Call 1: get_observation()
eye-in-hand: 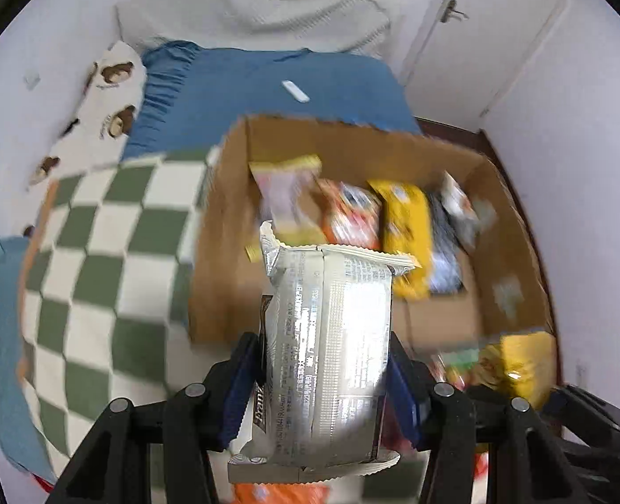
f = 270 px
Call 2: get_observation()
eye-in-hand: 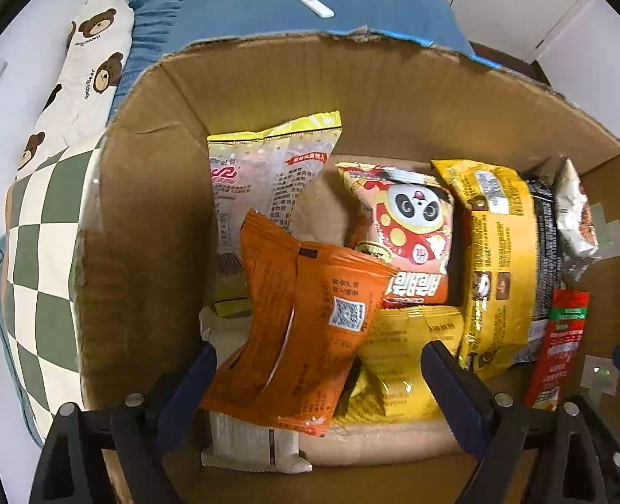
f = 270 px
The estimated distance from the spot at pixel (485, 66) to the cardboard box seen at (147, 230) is 187 millimeters.
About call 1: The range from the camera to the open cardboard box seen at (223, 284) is 243 millimeters.
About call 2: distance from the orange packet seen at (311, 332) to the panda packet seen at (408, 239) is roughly 74 millimeters
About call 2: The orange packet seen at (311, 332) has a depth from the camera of 115 millimeters.
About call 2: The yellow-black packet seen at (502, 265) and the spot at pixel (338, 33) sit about 153 millimeters from each other.
